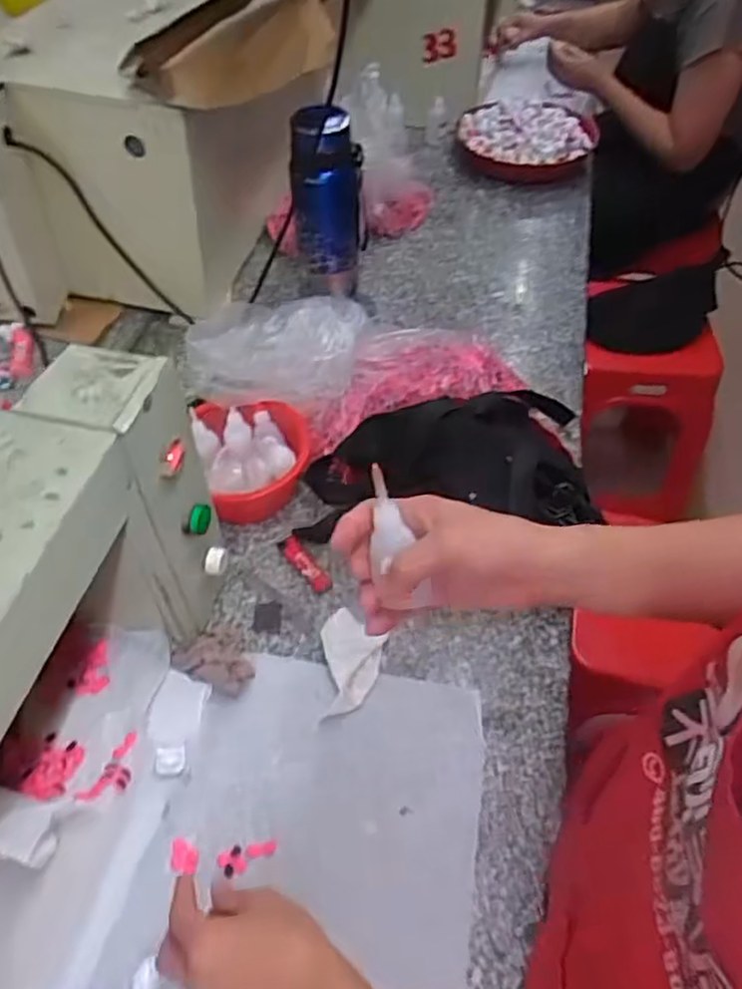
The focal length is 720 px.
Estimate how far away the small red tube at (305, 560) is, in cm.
75.5
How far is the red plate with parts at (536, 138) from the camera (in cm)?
129.9
